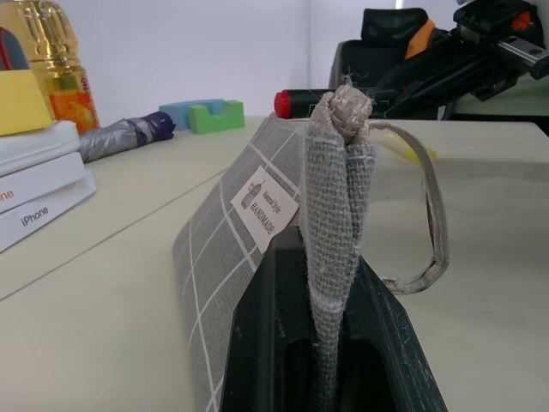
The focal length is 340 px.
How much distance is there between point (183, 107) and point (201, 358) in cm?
58.6

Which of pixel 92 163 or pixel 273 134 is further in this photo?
pixel 92 163

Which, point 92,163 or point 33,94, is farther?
point 92,163

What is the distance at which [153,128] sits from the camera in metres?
0.56

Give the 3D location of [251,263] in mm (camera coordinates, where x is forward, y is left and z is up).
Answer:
(132, 9, -21)

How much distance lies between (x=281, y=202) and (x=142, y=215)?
0.22 meters

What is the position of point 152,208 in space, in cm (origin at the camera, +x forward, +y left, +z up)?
(32.5, 11.7, 0.1)

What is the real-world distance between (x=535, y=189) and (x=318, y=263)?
1.041 feet

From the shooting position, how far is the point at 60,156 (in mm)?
320

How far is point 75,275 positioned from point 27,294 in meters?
0.03

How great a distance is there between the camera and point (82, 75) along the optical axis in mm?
523

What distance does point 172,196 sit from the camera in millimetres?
349

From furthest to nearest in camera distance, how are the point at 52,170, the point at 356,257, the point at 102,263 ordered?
the point at 52,170
the point at 102,263
the point at 356,257

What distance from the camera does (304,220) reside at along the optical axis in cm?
6.8

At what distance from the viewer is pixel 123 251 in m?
0.25

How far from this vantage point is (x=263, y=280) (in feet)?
0.22

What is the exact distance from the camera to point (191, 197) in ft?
1.12

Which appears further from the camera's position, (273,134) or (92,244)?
(92,244)

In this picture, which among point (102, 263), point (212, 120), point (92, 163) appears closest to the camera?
point (102, 263)

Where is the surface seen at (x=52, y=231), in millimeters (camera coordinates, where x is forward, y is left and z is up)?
(293, 193, -19)

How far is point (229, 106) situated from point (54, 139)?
38.1 centimetres

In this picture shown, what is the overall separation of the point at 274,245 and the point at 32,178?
30.3cm

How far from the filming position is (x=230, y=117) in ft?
2.14
